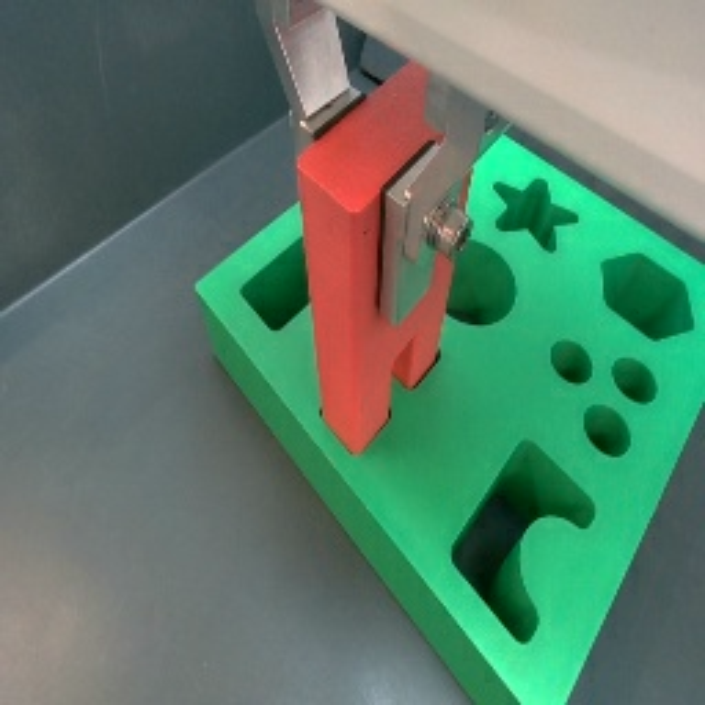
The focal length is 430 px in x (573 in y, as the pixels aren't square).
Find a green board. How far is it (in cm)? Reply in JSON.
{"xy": [505, 499], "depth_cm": 23.9}
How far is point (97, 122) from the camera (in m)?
0.308
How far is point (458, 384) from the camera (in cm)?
21.5
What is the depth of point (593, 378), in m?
0.217
